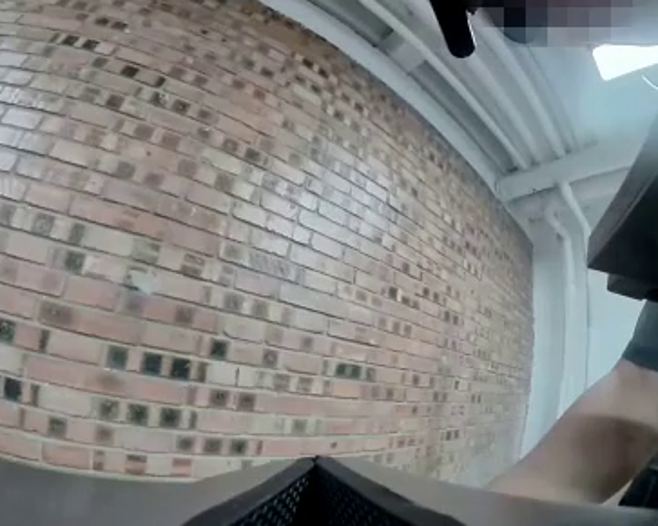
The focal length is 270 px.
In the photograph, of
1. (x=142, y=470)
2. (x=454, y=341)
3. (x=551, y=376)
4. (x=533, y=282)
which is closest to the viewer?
(x=142, y=470)

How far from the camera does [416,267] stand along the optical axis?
110.1 cm

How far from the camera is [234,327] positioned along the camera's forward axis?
63.1 cm

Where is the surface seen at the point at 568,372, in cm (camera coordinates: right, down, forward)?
(184.0, 75.9, 159.0)

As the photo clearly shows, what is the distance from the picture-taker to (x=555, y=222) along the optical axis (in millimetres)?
1872

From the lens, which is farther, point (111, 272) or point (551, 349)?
point (551, 349)

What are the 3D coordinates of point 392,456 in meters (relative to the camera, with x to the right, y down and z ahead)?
(0.227, 0.661, 0.788)

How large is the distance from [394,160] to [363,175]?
0.255m

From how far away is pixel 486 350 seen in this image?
4.366 feet

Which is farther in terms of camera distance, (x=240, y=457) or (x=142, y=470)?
(x=240, y=457)

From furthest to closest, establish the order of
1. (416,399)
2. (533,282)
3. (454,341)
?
(533,282), (454,341), (416,399)

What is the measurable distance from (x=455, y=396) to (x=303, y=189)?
1070 millimetres

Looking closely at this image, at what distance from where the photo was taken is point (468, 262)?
1.399m

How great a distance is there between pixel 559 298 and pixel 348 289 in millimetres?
2114

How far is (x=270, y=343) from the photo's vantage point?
0.671 m

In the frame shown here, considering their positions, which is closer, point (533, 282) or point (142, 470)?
point (142, 470)

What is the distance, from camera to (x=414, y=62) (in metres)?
1.334

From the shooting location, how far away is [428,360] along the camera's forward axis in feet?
3.323

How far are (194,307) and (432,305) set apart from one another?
2.998 ft

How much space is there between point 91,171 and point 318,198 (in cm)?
64.1

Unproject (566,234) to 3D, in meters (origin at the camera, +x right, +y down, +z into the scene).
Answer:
(1.942, -0.301, 1.879)

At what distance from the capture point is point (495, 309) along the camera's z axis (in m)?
1.502

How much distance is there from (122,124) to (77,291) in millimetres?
450
